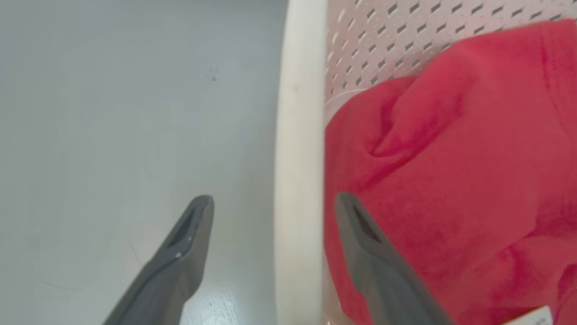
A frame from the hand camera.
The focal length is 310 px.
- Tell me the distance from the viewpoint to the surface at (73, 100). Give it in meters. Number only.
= 0.211
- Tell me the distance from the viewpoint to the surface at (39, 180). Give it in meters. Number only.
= 0.201
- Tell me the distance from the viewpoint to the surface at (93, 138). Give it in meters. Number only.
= 0.209
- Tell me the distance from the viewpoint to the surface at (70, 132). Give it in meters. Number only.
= 0.209
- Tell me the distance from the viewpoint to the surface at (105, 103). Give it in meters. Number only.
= 0.211
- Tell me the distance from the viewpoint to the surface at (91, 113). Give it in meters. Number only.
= 0.211
